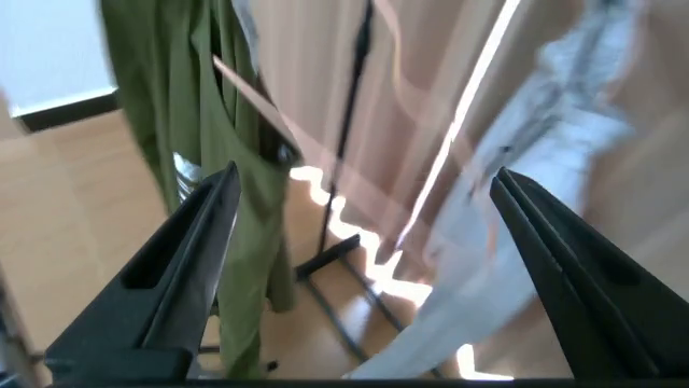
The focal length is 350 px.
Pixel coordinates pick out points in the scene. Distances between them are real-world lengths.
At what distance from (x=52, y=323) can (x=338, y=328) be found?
32.69 inches

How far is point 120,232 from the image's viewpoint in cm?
119.6

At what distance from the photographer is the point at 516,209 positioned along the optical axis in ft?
0.407

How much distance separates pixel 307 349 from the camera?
104.1cm

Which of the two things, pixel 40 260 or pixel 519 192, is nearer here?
pixel 519 192

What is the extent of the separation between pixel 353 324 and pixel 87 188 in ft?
3.580

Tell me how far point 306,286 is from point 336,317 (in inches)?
5.56

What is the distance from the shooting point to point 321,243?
1.263 meters

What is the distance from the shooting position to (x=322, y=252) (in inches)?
48.47

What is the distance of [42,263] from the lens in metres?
1.106

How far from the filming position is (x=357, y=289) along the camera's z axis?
3.837 feet

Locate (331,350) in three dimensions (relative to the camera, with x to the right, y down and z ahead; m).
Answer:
(-0.035, 0.463, 1.046)

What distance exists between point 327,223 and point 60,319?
0.858m

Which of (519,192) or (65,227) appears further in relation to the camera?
(65,227)

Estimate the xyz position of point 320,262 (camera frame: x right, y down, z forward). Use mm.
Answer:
(-78, 230, 1210)

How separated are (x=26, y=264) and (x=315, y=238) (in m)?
0.923

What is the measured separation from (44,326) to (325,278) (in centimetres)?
82.4

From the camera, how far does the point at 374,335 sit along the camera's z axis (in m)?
1.084

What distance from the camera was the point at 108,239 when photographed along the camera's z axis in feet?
3.855

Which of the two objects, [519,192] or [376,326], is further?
[376,326]

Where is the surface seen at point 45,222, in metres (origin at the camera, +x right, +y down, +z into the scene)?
(-1.023, 0.093, 1.195)
